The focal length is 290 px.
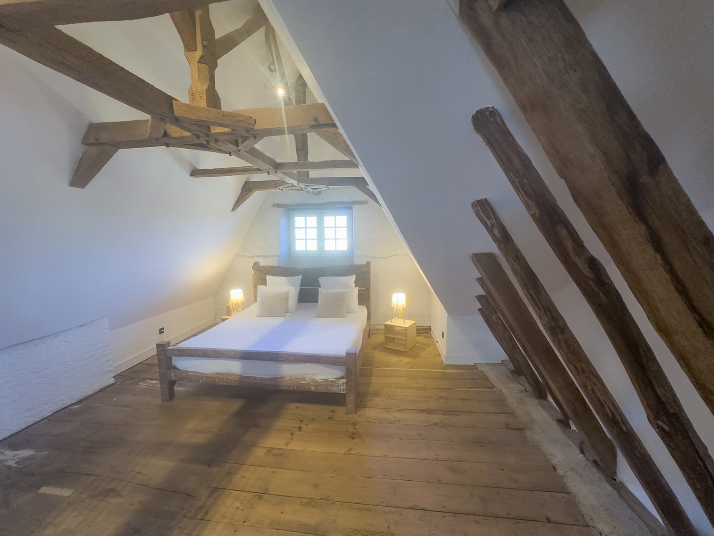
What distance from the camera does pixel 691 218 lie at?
0.62m

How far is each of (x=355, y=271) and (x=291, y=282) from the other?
995 millimetres

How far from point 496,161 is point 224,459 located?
2490mm

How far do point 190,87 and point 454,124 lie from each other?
1.73 meters

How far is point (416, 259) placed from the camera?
2.55 meters

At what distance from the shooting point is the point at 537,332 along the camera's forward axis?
1.91 meters

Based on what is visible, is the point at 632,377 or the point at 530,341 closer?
the point at 632,377

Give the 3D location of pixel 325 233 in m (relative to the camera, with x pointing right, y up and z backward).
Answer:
(-0.52, 0.58, -4.91)

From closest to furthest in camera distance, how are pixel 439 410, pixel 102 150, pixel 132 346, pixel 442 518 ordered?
1. pixel 442 518
2. pixel 102 150
3. pixel 439 410
4. pixel 132 346

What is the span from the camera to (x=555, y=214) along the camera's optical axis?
1134 millimetres

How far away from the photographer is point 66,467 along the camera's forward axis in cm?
198

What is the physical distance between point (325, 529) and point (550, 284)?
2030mm

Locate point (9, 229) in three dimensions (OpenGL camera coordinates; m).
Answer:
(-2.16, 0.24, -1.82)

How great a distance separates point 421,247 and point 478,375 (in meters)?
1.82

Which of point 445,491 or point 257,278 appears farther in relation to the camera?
point 257,278

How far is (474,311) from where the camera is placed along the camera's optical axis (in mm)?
3320

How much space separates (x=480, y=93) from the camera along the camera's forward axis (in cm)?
113

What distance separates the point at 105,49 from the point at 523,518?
142 inches

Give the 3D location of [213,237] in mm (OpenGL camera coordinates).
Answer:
(-1948, 412, -3975)

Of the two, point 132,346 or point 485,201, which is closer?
point 485,201

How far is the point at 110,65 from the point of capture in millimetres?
1232

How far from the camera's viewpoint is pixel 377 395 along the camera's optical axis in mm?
2822

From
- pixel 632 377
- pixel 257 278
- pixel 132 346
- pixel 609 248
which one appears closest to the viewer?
pixel 609 248
